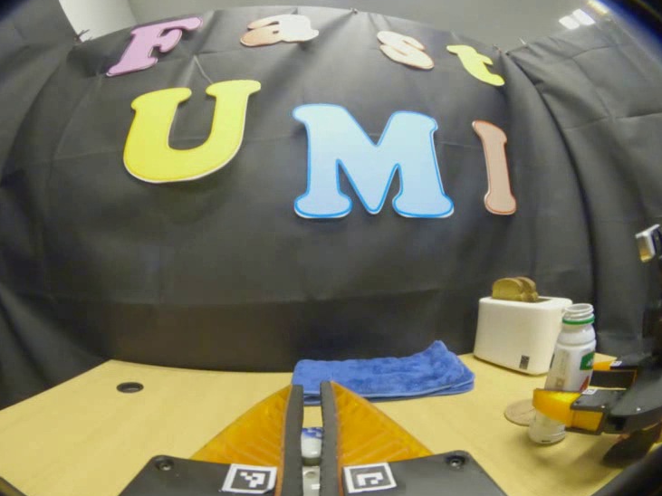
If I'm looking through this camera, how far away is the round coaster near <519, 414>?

315 mm or so.

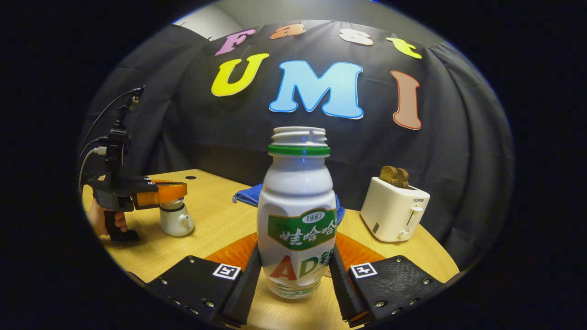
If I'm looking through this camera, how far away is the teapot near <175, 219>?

194 mm or so.

